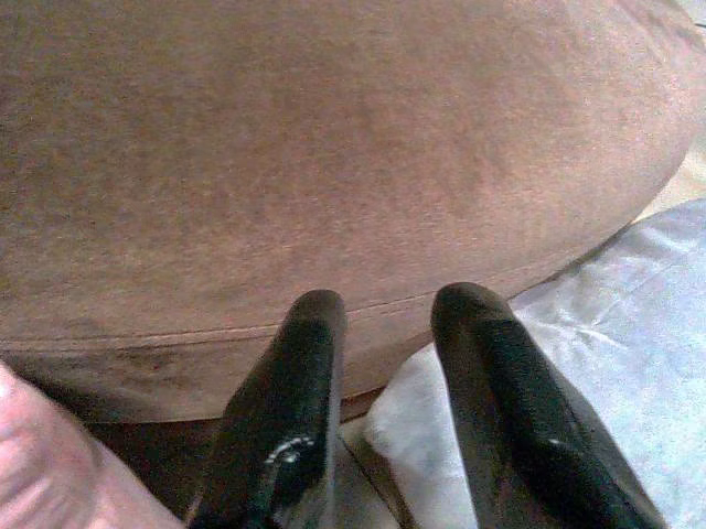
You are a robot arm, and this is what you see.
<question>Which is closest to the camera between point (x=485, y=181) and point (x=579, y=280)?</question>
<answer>point (x=485, y=181)</answer>
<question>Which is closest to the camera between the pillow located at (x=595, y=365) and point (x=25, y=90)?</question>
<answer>point (x=25, y=90)</answer>
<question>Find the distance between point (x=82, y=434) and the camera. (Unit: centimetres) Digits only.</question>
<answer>19.1</answer>
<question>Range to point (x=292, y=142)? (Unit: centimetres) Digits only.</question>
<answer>16.7</answer>
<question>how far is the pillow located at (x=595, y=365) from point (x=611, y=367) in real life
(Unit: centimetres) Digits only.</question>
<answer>0.6</answer>
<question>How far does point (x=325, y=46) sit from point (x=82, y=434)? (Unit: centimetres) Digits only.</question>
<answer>19.1</answer>
